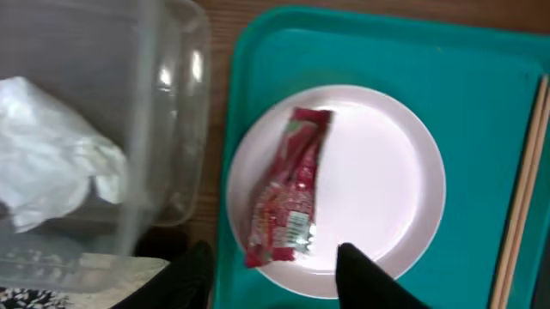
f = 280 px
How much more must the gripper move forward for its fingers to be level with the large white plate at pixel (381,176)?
In the pointing direction, the distance still to close between the jaws and the large white plate is 15.0 cm.
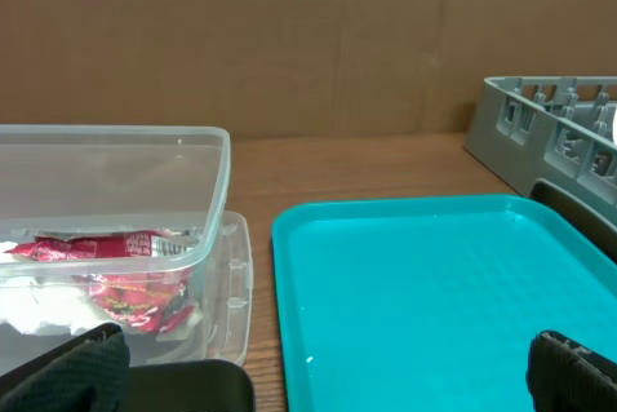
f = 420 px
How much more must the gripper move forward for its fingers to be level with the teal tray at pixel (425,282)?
In the pointing direction, the distance still to close between the jaws and the teal tray is 22.2 cm.
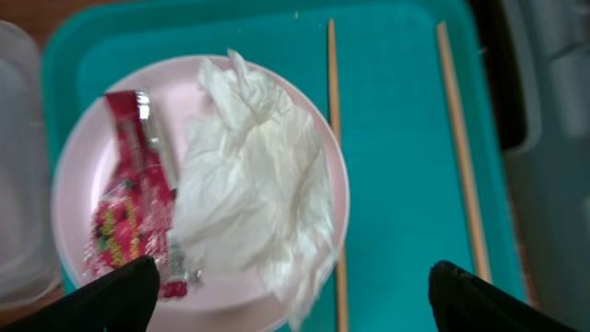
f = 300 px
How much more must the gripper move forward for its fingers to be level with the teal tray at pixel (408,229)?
In the pointing direction, the distance still to close between the jaws and the teal tray is 10.9 cm.
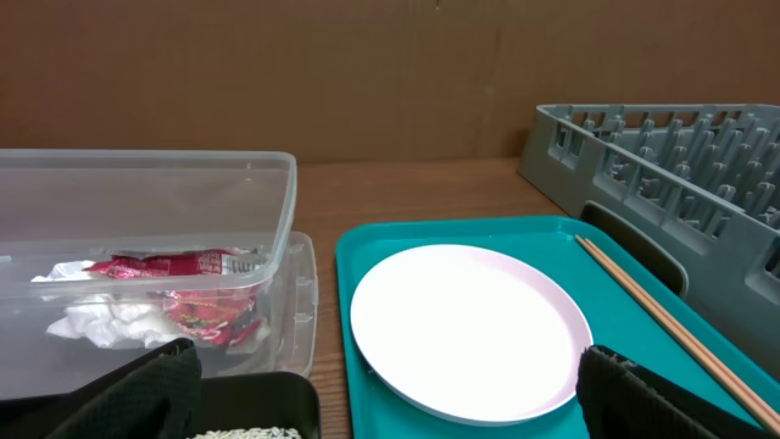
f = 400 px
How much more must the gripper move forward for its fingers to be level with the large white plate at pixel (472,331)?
In the pointing direction, the distance still to close between the jaws and the large white plate is 17.8 cm.
